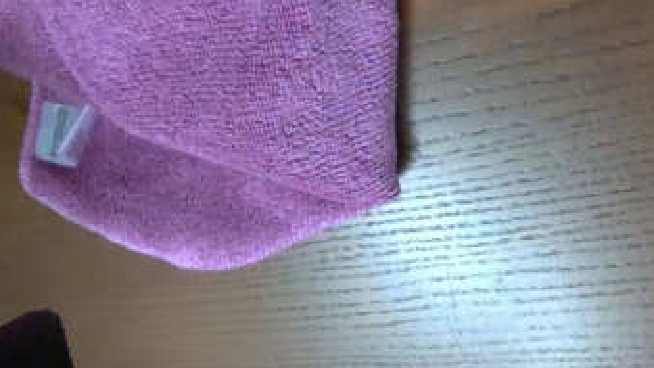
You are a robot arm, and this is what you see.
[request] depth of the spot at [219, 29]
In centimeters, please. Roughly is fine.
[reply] 15 cm from the camera.
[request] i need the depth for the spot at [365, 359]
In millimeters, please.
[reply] 235 mm from the camera.
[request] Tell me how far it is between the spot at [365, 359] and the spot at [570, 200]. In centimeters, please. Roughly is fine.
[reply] The distance is about 10 cm.
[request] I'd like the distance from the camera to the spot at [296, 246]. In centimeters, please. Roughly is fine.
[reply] The camera is 22 cm from the spot at [296, 246].
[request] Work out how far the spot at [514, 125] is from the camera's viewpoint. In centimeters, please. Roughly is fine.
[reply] Its depth is about 18 cm.
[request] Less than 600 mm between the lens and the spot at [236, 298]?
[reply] yes
